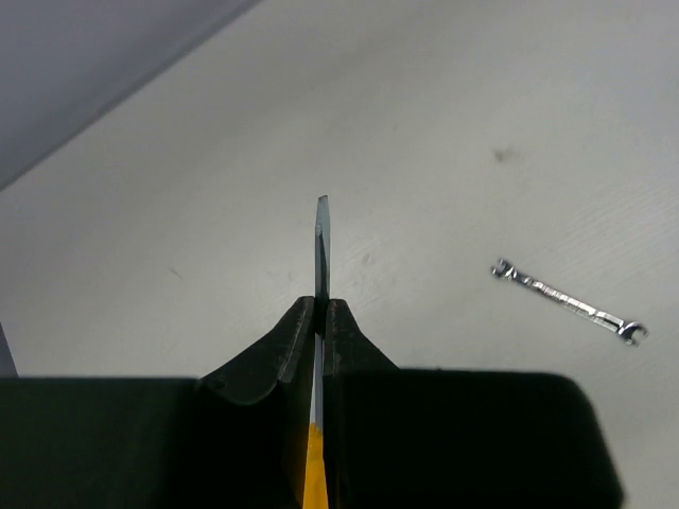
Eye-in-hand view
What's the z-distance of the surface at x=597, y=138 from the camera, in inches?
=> 11.7 inches
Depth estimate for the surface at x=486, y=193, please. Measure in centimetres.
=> 31.0 centimetres
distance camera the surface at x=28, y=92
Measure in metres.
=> 0.392 metres
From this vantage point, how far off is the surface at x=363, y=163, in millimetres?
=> 337 millimetres
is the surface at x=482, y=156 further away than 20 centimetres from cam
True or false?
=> true
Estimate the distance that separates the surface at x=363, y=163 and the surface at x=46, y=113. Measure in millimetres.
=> 338 millimetres
